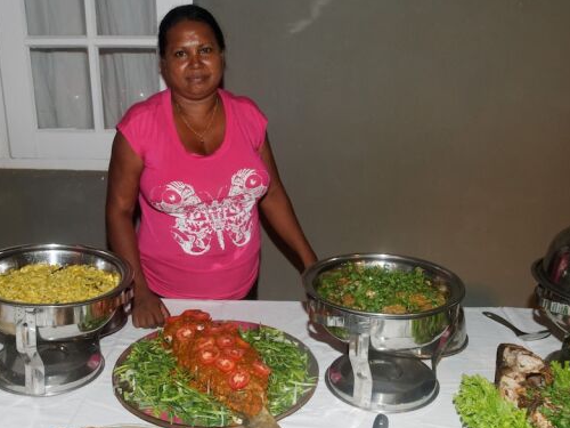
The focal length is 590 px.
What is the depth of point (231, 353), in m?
1.749
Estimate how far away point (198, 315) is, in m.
2.012
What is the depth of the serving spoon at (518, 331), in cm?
216.0
